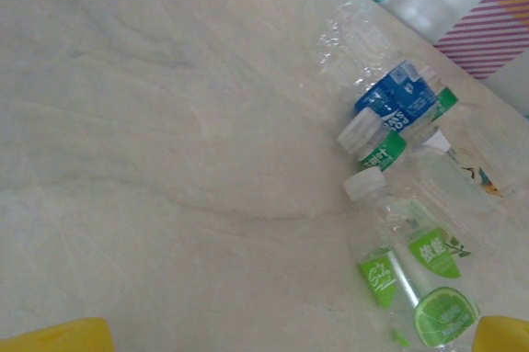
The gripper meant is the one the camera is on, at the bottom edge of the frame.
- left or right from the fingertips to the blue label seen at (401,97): right
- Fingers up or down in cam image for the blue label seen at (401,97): up
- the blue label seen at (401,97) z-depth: 31.0 cm
